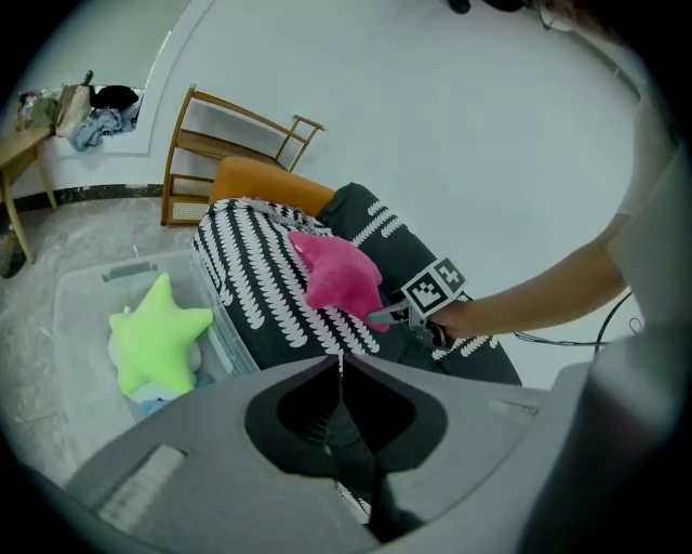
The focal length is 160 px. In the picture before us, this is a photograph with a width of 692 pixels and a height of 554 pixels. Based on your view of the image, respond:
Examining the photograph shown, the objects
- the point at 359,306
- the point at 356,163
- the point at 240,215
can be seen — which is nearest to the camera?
the point at 359,306

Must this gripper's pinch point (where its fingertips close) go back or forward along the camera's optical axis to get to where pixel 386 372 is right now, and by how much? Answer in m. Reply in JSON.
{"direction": "back", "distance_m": 0.032}

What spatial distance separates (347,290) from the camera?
1.269ft

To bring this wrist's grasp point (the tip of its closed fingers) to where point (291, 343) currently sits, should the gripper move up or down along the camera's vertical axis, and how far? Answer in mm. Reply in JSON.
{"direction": "down", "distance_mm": 107}

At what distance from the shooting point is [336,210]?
0.852 meters

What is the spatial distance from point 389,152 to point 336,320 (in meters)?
0.901

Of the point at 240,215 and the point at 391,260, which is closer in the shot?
the point at 240,215

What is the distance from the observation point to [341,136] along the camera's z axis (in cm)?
89.0

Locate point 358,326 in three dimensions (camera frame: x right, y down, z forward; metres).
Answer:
(0.049, 0.164, 0.487)

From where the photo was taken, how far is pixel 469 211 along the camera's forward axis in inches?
24.17

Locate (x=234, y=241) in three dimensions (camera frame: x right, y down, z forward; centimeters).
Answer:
(-31.9, -9.2, 42.6)

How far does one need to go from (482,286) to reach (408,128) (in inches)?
35.52

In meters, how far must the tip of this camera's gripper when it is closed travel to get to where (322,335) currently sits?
0.308

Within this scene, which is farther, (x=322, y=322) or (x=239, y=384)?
(x=322, y=322)

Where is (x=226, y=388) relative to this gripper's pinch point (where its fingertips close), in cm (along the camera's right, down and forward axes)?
(-6.1, -0.1, -5.4)

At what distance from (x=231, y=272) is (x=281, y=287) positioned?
0.464ft

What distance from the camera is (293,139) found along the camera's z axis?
97.0cm

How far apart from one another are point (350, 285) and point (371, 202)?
0.591 m

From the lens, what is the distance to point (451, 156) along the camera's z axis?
607mm

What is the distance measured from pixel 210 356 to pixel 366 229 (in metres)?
0.849

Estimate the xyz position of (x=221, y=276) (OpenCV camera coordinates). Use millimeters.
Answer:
(-349, 10, 408)

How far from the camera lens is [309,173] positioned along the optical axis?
1.048 meters

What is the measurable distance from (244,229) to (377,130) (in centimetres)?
92.2

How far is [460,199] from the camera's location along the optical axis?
0.629 m

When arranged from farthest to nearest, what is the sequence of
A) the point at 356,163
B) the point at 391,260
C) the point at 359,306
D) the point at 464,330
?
the point at 356,163 > the point at 391,260 > the point at 359,306 > the point at 464,330

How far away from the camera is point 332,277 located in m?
0.376

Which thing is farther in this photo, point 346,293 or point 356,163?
point 356,163
